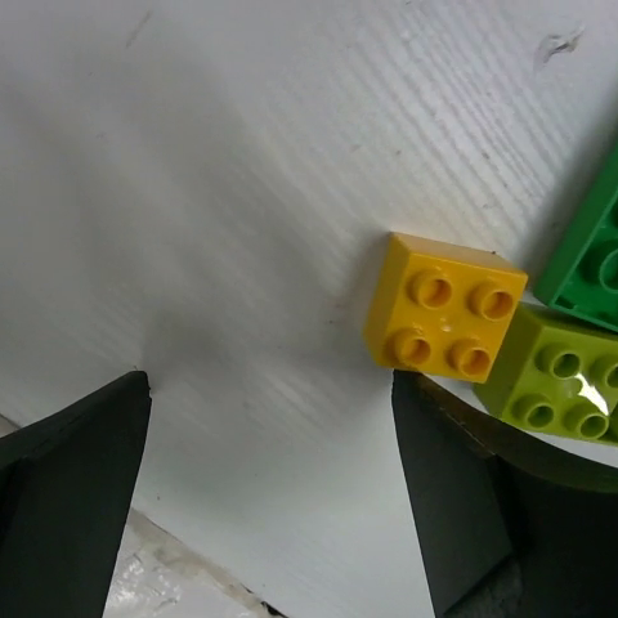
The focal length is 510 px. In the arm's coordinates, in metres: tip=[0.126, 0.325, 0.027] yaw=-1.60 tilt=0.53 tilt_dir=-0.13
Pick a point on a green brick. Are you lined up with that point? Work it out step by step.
Green brick: pixel (567, 379)
Spot straight below the gripper: (270, 373)
Gap right in the picture ≈ 0.078 m
Gap up in the picture ≈ 0.006 m
Picture right, in the arm's axes = (cos(yaw), sin(yaw)) = (cos(-1.60), sin(-1.60)) = (-0.029, -1.000)
Picture up, in the arm's axes = (-sin(yaw), cos(yaw)) = (1.000, -0.029)
Move = gap right × picture right + gap up × picture up = 0.078 × (-0.029, -1.000) + 0.006 × (1.000, -0.029) = (0.004, -0.078) m
New position = tip + move = (0.126, 0.325) + (0.004, -0.078) = (0.130, 0.247) m
Distance to move = √(0.004² + (-0.078)²) = 0.078 m
Lined up (within 0.02 m)? 0.078 ≥ 0.02, so no
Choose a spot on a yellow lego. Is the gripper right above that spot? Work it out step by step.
Yellow lego: pixel (444, 301)
Spot straight below the gripper: (270, 373)
Gap right in the picture ≈ 0.043 m
Gap up in the picture ≈ 0.028 m
Picture right, in the arm's axes = (cos(yaw), sin(yaw)) = (cos(-1.60), sin(-1.60)) = (-0.029, -1.000)
Picture up, in the arm's axes = (-sin(yaw), cos(yaw)) = (1.000, -0.029)
Move = gap right × picture right + gap up × picture up = 0.043 × (-0.029, -1.000) + 0.028 × (1.000, -0.029) = (0.027, -0.044) m
New position = tip + move = (0.126, 0.325) + (0.027, -0.044) = (0.153, 0.281) m
Distance to move = √(0.027² + (-0.044)²) = 0.052 m
Lined up (within 0.02 m)? 0.052 ≥ 0.02, so no
